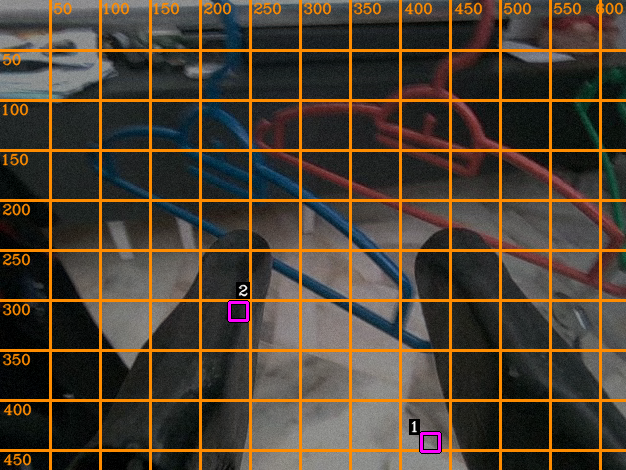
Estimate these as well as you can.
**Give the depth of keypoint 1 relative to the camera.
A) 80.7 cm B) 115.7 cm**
A)

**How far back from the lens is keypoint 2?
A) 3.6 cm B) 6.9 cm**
B)

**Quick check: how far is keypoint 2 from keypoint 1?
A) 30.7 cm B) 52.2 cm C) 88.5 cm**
C)

